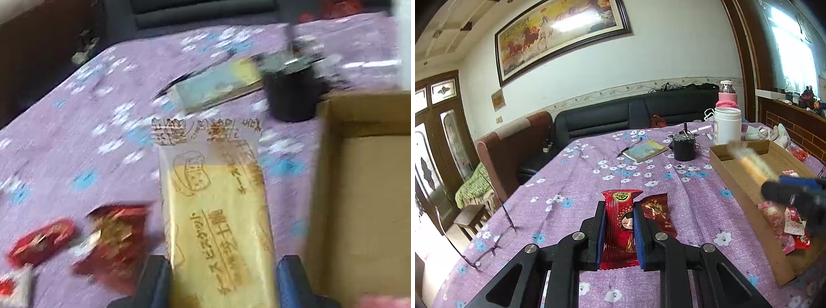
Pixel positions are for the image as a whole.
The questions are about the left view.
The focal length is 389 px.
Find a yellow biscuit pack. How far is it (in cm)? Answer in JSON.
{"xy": [218, 245], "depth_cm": 12.4}
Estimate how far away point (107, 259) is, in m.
0.244
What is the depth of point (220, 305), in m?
0.112
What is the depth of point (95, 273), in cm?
24.4
